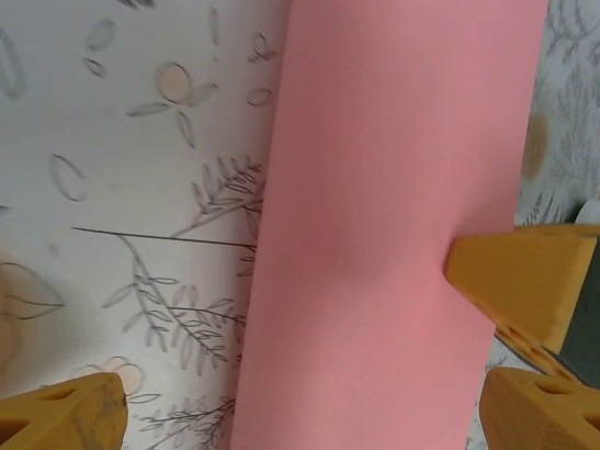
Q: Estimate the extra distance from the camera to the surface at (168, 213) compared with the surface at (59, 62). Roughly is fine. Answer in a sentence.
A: The range offset of the surface at (168, 213) beyond the surface at (59, 62) is 2 centimetres.
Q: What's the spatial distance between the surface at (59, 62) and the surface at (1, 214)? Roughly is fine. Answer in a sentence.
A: The surface at (59, 62) and the surface at (1, 214) sit about 3 centimetres from each other.
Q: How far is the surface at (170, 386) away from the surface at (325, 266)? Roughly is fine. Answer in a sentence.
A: Measured in 3D, the distance from the surface at (170, 386) to the surface at (325, 266) is 6 centimetres.
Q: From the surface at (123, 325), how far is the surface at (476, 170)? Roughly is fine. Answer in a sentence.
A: The 3D distance between the surface at (123, 325) and the surface at (476, 170) comes to 12 centimetres.
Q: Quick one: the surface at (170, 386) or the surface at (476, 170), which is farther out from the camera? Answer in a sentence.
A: Comparing the surface at (476, 170) with the surface at (170, 386), the object at greater depth is the surface at (476, 170).
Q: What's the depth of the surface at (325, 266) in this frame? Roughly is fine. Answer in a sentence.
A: In this image, the depth of the surface at (325, 266) is roughly 13 centimetres.
